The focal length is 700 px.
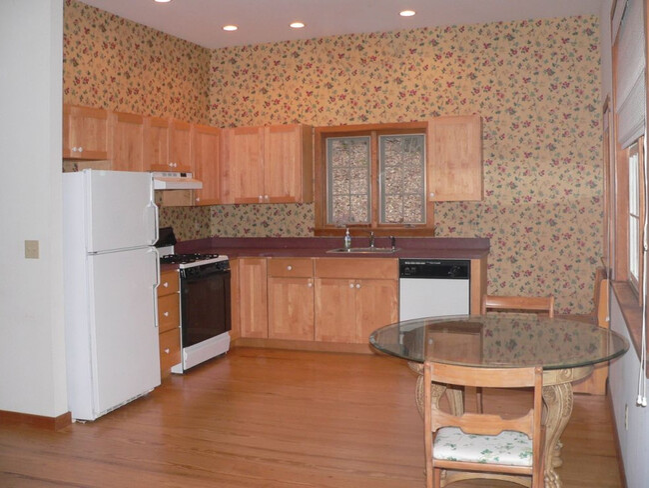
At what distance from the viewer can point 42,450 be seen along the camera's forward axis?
388 centimetres

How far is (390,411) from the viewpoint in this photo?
447 centimetres

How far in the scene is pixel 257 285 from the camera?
6.25 metres

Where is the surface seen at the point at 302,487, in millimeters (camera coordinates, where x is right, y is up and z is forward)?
(-108, -1168, 3346)

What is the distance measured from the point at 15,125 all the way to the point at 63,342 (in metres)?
1.35

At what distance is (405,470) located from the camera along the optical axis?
3.52 metres

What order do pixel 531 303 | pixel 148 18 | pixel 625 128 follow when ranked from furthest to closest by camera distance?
pixel 148 18 → pixel 531 303 → pixel 625 128

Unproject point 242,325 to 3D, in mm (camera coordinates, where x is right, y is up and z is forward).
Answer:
(-748, -739, 6320)

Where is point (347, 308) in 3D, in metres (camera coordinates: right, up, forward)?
(0.20, -0.55, 5.97)

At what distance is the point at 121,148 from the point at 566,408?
3669 millimetres

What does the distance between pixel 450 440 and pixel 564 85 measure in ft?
13.9

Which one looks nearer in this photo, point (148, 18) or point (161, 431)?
point (161, 431)

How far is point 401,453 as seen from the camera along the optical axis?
147 inches

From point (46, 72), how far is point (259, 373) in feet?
8.81

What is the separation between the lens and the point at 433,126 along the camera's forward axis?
20.3 feet

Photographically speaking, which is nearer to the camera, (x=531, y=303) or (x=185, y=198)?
(x=531, y=303)

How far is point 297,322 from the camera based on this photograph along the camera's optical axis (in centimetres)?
614

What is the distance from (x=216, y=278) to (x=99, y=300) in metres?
1.57

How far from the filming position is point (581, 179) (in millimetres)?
6102

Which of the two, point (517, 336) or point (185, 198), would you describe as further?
point (185, 198)

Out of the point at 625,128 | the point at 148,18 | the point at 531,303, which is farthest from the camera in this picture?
the point at 148,18

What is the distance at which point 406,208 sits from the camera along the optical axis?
260 inches

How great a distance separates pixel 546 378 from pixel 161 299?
316 cm
